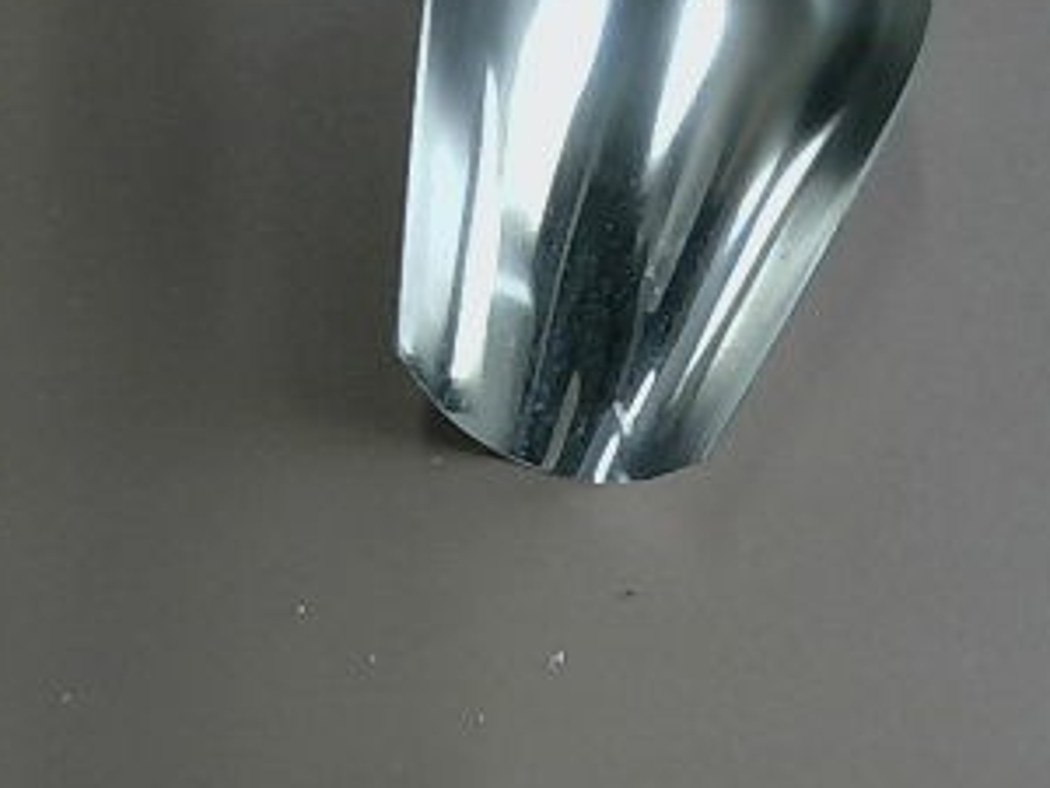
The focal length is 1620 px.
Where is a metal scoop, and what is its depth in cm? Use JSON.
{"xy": [677, 5], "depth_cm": 32.5}
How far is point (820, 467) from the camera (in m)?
0.347
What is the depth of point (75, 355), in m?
0.351
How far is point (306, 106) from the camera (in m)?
0.352
